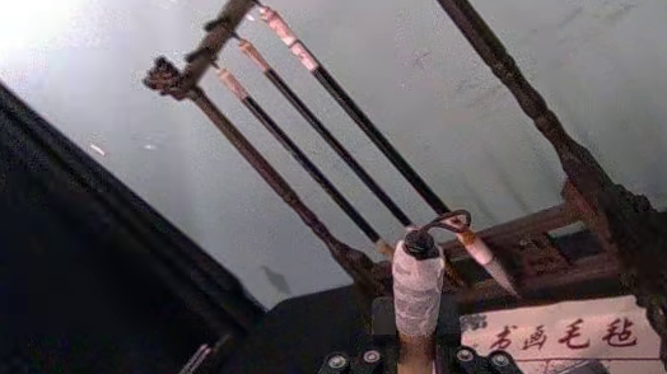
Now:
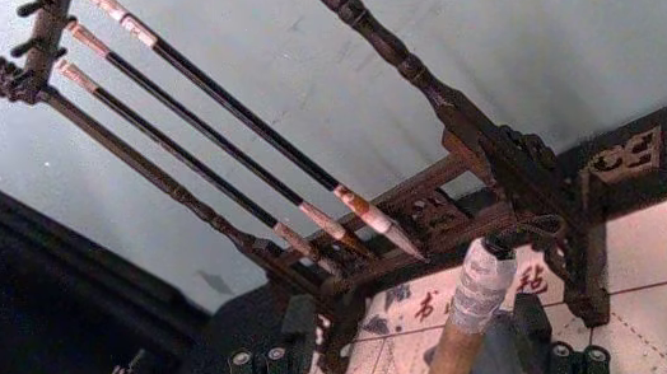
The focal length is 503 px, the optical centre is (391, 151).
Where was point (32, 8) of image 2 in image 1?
[215, 24]
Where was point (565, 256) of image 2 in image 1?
[665, 315]
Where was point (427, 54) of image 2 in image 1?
hidden
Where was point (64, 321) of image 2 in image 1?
[136, 293]
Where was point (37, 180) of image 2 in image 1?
[137, 160]
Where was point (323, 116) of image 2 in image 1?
[425, 144]
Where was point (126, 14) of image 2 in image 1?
[296, 41]
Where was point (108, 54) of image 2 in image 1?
[268, 70]
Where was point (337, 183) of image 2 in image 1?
[449, 212]
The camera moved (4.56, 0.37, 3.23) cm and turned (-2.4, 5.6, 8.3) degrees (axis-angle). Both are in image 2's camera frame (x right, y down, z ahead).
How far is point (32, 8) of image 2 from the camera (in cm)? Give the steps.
Same point in image 1: (215, 24)
Lens distortion: small
Corrected for the turn = (215, 24) rotated by (2.4, -5.6, -8.3) degrees = (136, 27)
Disparity in x = 136 - 32 = 104 px
Pixels from centre = 136 - 391 = -255 px
Depth = (focal length · move right - pixels from centre · move ahead) / disparity = (503 · 4.56 - (-255) · 3.23) / 104 = (2293.68 - (-823.65)) / 104 = 3117.33 / 104 = 30.0 cm
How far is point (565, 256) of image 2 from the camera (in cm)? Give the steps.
Same point in image 1: (665, 315)
Lens distortion: small
Corrected for the turn = (665, 315) rotated by (2.4, -5.6, -8.3) degrees = (620, 250)
Disparity in x = 620 - 565 = 55 px
Pixels from centre = 620 - 391 = 229 px
Depth = (focal length · move right - pixels from centre · move ahead) / disparity = (503 · 4.56 - 229 · 3.23) / 55 = (2293.68 - 739.67) / 55 = 1554.01 / 55 = 28.3 cm
